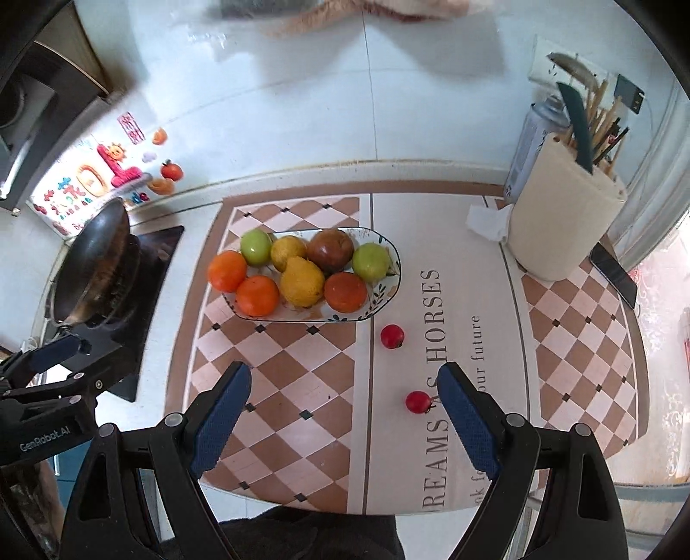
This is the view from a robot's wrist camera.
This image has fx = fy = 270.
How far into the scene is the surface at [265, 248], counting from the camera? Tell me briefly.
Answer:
Approximately 39.5cm.
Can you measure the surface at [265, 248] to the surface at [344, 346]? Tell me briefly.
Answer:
About 19.0cm apart.
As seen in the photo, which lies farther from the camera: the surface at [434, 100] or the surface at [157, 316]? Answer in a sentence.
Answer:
It's the surface at [157, 316].
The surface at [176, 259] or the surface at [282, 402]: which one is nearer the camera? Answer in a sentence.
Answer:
Pretty sure it's the surface at [282, 402].
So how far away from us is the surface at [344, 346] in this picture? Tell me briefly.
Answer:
Looks like 36.3cm.
